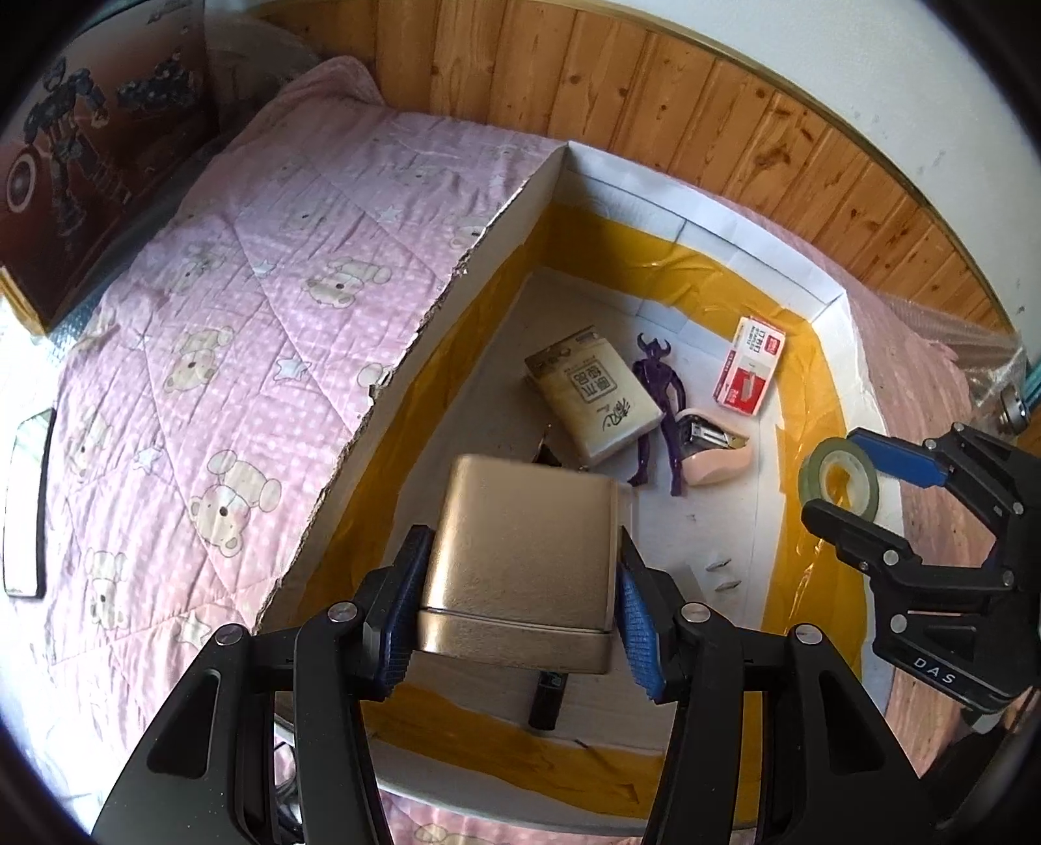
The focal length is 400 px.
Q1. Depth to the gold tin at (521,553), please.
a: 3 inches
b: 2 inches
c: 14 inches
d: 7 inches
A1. a: 3 inches

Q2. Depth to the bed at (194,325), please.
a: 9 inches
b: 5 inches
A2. a: 9 inches

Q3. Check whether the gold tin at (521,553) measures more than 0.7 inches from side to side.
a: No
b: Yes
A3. b: Yes

